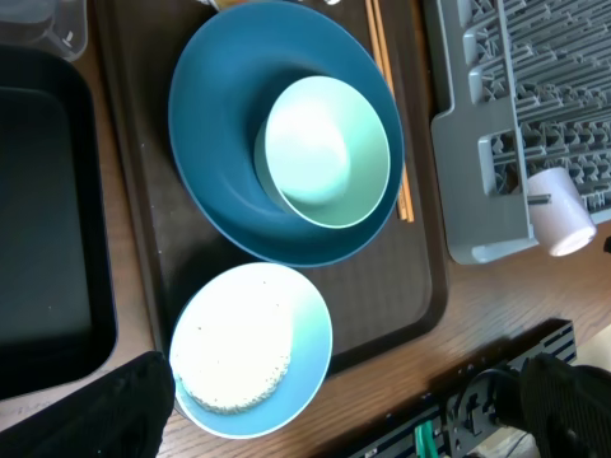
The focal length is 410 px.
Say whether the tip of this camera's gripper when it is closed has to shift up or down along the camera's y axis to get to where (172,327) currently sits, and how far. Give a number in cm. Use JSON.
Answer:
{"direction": "down", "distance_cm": 3.7}

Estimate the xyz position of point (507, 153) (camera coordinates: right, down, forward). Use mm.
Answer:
(201, -75, 393)

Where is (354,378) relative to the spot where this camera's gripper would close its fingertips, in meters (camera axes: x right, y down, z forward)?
(0.038, 0.108, 0.293)

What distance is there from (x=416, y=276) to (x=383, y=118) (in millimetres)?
170

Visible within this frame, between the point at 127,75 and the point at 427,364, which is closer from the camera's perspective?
the point at 127,75

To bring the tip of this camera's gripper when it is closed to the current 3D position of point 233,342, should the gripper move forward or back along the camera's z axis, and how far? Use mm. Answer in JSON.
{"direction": "forward", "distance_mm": 222}

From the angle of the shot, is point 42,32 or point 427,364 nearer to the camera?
point 42,32

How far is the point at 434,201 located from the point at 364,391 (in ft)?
0.699

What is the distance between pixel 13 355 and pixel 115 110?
0.538 feet

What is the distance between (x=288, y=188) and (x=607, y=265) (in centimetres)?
64.4

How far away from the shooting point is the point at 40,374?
0.260 m

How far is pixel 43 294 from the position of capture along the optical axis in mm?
269

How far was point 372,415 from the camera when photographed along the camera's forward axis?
1.303 ft

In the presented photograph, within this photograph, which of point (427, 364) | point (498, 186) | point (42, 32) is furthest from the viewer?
point (427, 364)

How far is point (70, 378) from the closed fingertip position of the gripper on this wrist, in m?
0.220

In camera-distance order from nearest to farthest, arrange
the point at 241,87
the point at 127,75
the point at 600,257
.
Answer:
the point at 127,75, the point at 241,87, the point at 600,257

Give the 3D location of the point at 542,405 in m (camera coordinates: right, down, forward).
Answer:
(0.049, 0.037, 0.080)

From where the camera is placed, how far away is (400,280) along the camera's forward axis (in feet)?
1.374

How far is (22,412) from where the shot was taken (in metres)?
0.264

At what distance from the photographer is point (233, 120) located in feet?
1.082

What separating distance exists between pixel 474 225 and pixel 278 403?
0.267 metres

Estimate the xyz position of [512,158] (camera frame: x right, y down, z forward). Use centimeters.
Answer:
(20.4, -7.0, 38.8)

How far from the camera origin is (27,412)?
0.265m

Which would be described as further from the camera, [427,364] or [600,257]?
[600,257]

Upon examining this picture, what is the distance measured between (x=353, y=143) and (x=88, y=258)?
22.4 cm

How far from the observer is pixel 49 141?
27.4 cm

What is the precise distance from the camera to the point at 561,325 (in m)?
0.558
